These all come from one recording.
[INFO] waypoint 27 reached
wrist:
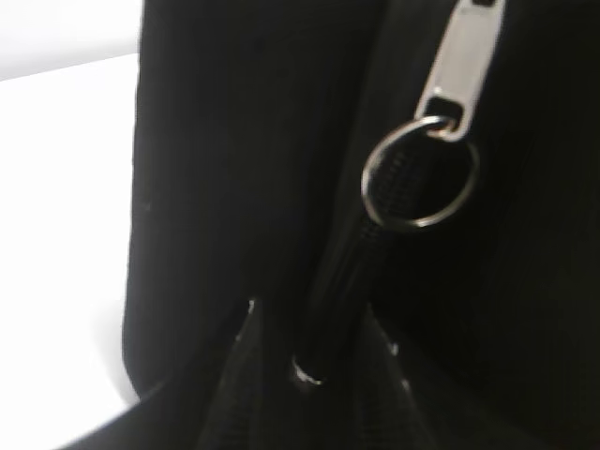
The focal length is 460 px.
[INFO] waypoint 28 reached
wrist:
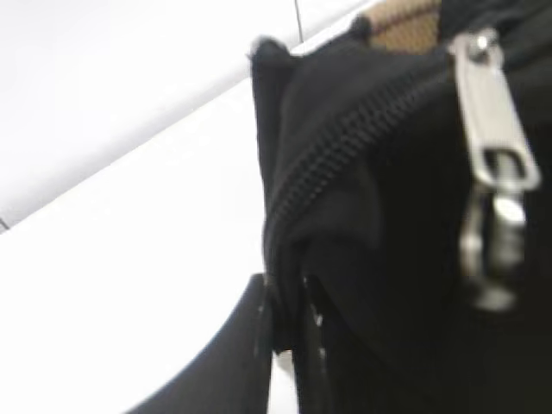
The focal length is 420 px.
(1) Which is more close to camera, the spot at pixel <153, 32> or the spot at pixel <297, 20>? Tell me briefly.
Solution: The spot at pixel <153, 32> is closer to the camera.
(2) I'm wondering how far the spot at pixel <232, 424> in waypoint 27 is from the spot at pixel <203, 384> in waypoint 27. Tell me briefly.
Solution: About 1.0cm.
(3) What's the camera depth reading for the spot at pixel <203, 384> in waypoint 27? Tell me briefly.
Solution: Around 7.8cm.
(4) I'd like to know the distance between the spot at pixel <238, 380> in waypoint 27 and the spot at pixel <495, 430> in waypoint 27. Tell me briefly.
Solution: Somewhere around 4.4cm.
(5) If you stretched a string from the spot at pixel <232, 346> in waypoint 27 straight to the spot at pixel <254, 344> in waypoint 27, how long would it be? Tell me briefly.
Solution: roughly 1.0cm
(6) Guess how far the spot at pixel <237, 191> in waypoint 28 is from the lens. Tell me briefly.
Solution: 33.2cm.
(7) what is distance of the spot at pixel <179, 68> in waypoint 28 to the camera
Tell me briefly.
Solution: 46.2cm from the camera.
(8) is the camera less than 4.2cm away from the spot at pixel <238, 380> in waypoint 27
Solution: no
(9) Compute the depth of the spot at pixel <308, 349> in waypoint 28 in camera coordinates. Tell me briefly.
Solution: Maybe 8.1cm.
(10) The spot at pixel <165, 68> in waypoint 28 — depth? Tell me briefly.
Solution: 44.9cm, roughly.
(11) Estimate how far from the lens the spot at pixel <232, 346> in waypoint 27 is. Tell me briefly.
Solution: Looks like 9.1cm.
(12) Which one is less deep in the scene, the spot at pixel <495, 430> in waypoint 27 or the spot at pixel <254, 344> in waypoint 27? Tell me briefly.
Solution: The spot at pixel <495, 430> in waypoint 27 is closer.
